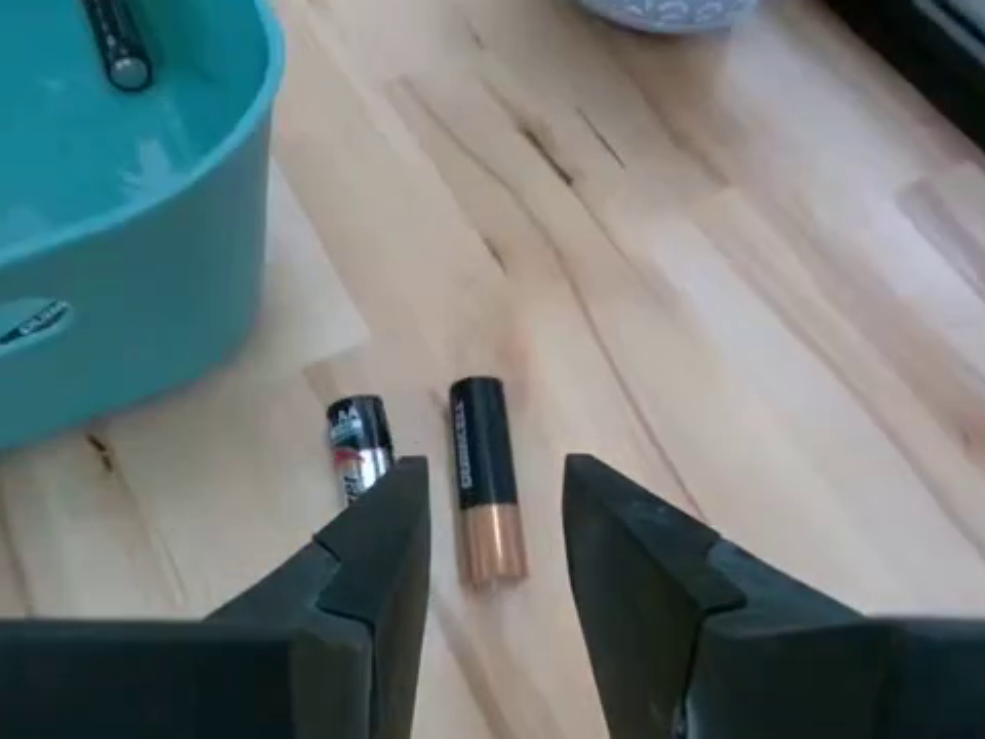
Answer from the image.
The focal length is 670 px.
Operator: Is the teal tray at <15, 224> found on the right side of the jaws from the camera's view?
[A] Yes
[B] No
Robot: B
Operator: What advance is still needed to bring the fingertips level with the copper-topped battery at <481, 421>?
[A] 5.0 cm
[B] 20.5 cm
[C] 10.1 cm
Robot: A
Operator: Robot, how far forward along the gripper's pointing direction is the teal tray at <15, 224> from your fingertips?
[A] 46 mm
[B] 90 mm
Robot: B
